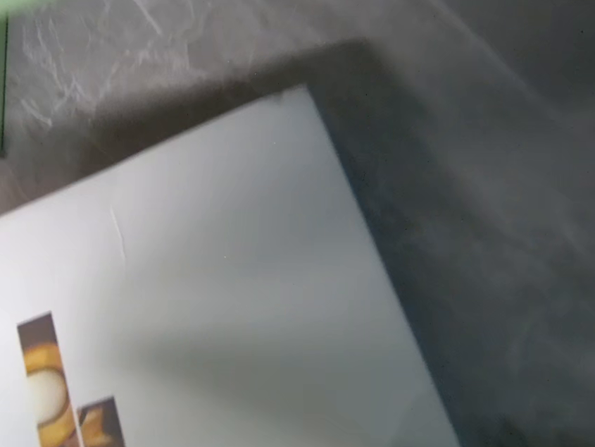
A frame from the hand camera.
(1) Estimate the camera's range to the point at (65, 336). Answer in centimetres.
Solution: 11.9 cm, roughly.
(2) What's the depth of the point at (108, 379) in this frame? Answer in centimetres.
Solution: Approximately 11.6 cm.
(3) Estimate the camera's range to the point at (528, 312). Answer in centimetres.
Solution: 13.0 cm, roughly.
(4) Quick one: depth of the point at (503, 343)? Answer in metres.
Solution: The depth is 0.131 m.
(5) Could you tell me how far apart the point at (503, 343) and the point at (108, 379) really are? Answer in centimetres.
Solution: I'd say 9.8 cm.
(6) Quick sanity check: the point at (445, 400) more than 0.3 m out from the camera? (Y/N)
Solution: N.
